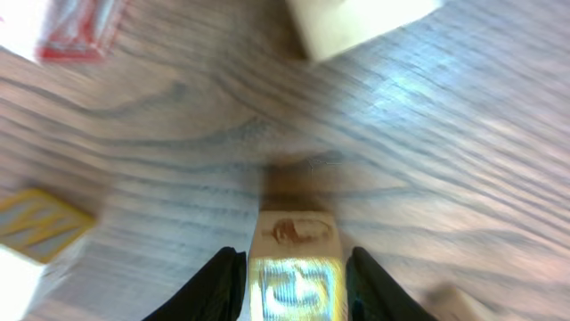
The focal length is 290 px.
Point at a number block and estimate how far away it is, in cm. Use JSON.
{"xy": [297, 292], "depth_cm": 8.8}
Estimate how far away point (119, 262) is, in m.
0.129
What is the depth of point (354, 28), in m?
0.068
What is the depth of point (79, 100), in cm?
10.7
